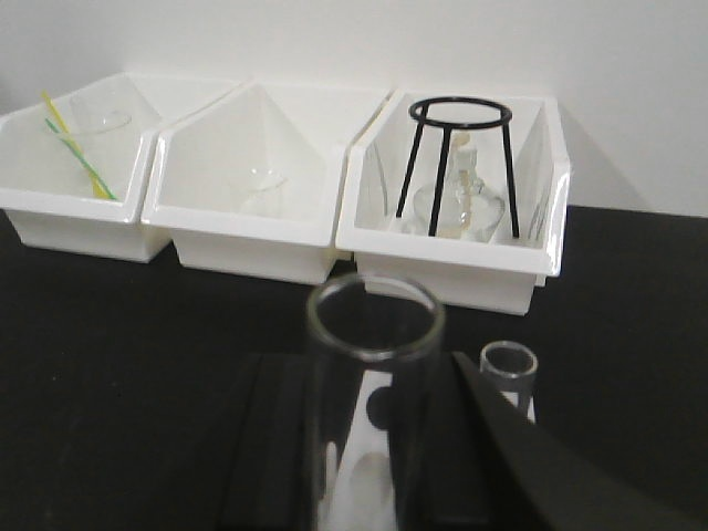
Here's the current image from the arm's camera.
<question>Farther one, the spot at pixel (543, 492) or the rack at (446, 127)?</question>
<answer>the rack at (446, 127)</answer>
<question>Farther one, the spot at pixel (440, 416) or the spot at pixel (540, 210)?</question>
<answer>the spot at pixel (540, 210)</answer>
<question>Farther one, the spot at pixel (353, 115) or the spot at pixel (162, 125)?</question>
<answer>the spot at pixel (353, 115)</answer>
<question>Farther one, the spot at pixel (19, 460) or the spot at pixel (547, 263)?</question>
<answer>the spot at pixel (547, 263)</answer>
